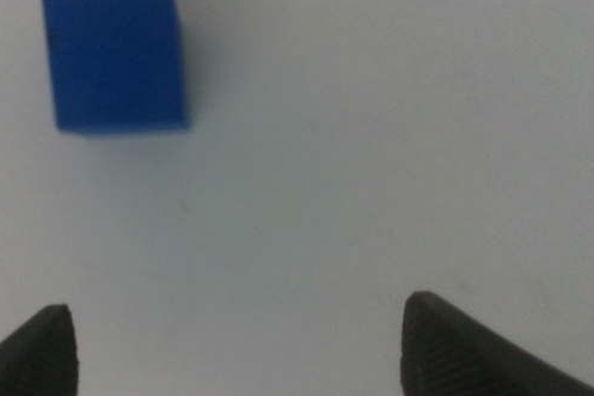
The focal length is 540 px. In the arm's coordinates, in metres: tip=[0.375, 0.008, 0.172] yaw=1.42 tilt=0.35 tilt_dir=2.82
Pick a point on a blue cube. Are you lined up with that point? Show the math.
Blue cube: pixel (116, 60)
Going straight down, the gripper lands at: (217, 263)
Gap right in the image ≈ -0.037 m
Gap up in the image ≈ 0.085 m
Image right, in the arm's axes = (cos(yaw), sin(yaw)) = (cos(1.42), sin(1.42)) = (0.150, 0.989)
Image up, in the arm's axes = (-sin(yaw), cos(yaw)) = (-0.989, 0.150)
Move = gap right · image right + gap up · image up = -0.037 · (0.150, 0.989) + 0.085 · (-0.989, 0.150) = (-0.090, -0.024) m
Target = tip + move = (0.375, 0.008) + (-0.090, -0.024) = (0.285, -0.016) m
Distance to move = √((-0.090)² + (-0.024)²) = 0.093 m
Lined up (within 0.02 m)? 0.093 ≥ 0.02, so no
